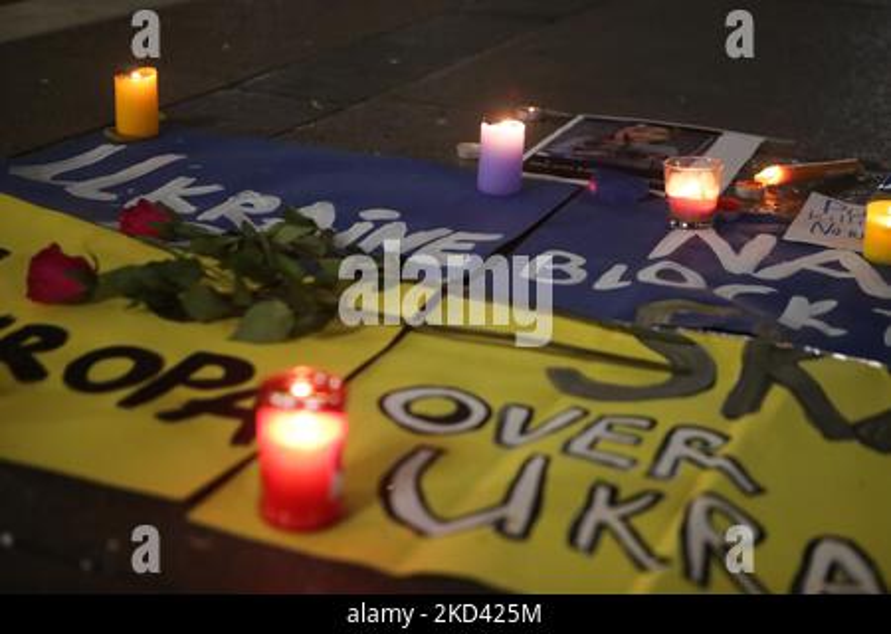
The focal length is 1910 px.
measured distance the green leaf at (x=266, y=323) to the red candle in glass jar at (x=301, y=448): 0.31 metres
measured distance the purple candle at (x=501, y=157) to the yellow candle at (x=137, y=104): 0.50 metres
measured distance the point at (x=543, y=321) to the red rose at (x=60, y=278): 0.47 metres
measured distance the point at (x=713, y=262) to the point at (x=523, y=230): 0.22 metres
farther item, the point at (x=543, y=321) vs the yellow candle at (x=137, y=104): the yellow candle at (x=137, y=104)
